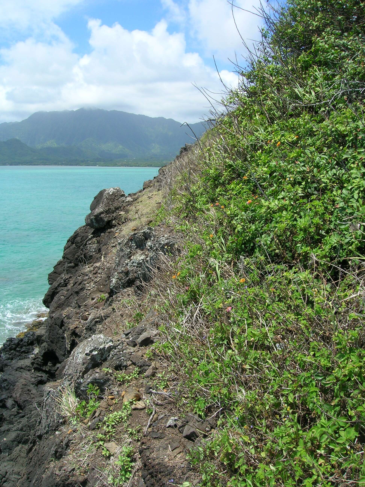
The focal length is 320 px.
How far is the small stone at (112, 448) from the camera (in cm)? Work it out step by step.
Edges: (105, 443), (114, 453)
Real size ~ 13.1 cm
Apparent size = sqrt((114 - 105)**2 + (453 - 443)**2) = 13 px
Distance = focal length * real size / apparent size = 320 * 13.1 / 13 = 322.5 cm
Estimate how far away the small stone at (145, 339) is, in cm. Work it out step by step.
Edges: (136, 341), (152, 341)
Real size ~ 20.8 cm
Apparent size = 152 - 136 = 16 px
Distance = focal length * real size / apparent size = 320 * 20.8 / 16 = 416.0 cm
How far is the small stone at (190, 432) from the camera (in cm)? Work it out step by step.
Edges: (183, 429), (199, 436)
Real size ~ 14.5 cm
Apparent size = sqrt((199 - 183)**2 + (436 - 429)**2) = 17 px
Distance = focal length * real size / apparent size = 320 * 14.5 / 17 = 272.9 cm
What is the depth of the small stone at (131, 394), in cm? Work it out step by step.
Edges: (123, 395), (140, 395)
Real size ~ 18.6 cm
Apparent size = 140 - 123 = 17 px
Distance = focal length * real size / apparent size = 320 * 18.6 / 17 = 350.1 cm
